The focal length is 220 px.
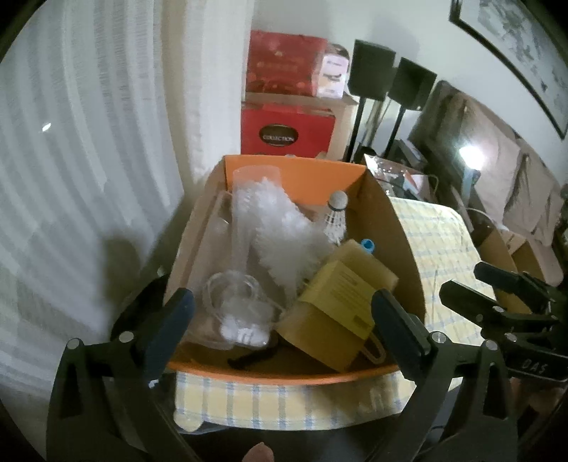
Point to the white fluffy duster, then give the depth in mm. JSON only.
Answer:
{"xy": [280, 231], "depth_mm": 284}

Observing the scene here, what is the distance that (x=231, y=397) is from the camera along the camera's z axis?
0.19 metres

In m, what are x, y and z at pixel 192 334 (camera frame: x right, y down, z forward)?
(-0.104, 0.118, 0.223)

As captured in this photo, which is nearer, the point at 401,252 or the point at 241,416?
the point at 241,416

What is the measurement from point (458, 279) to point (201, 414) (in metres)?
0.52

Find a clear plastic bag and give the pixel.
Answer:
(234, 302)

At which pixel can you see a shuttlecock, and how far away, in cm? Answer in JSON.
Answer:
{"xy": [336, 217], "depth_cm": 32.8}

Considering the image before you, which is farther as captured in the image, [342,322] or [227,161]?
[227,161]

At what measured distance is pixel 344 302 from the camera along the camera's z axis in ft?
0.67

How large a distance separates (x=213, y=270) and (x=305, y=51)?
734 millimetres

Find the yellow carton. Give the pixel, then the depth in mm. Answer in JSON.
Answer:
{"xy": [341, 302], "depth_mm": 204}

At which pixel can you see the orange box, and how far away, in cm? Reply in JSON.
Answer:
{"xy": [295, 171], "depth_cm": 35.3}

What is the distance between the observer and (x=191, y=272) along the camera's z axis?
0.24 m

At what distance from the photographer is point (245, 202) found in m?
0.30

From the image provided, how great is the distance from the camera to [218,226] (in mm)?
304

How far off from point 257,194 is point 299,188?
9.3 cm

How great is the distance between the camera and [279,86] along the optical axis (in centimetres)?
64.4

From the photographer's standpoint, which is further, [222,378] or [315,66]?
[315,66]

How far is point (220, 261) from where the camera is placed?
284mm

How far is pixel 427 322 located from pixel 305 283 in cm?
25.8

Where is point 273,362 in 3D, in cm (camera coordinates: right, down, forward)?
(-0.9, 15.2, 22.7)

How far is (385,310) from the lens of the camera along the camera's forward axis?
9.2 cm
